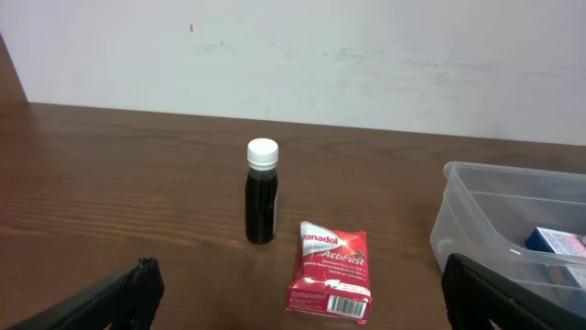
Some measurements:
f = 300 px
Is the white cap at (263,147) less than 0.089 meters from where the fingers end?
No
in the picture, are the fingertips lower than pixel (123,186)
Yes
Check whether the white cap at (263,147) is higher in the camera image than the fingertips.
Yes
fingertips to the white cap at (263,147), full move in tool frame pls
0.030 meters to the left; 0.036 meters down; 0.190 meters forward
